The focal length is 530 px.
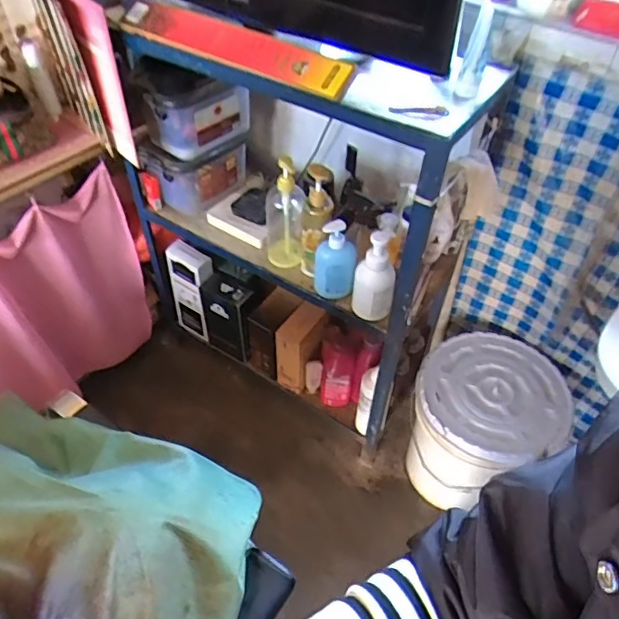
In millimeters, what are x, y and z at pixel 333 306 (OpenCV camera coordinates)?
(53, -7, 1176)

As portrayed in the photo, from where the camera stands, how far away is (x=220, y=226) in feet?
4.387

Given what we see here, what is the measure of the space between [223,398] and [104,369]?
37.7cm

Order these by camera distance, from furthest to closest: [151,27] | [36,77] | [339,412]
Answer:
[339,412]
[36,77]
[151,27]

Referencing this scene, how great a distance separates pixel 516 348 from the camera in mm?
1368

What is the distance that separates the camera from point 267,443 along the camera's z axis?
5.245ft

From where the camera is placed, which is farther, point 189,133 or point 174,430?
point 174,430

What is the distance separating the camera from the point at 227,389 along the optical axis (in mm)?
1685

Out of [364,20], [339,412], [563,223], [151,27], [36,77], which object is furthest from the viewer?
[339,412]

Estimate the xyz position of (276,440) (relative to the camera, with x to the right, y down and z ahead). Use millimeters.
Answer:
(-101, 397, 1600)

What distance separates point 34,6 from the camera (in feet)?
3.865

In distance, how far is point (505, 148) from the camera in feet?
3.594

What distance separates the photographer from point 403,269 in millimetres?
1019

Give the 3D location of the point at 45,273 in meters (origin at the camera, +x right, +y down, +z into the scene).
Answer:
(-0.676, -0.093, 1.359)

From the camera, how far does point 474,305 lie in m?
1.428

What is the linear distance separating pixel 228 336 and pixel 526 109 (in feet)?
3.174

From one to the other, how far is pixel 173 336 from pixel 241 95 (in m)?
0.835

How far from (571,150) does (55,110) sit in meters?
1.204

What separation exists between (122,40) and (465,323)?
3.560 feet

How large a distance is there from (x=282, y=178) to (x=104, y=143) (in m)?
0.465

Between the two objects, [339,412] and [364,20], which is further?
[339,412]

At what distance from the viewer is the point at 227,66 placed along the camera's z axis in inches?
36.53

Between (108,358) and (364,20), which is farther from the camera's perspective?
(108,358)
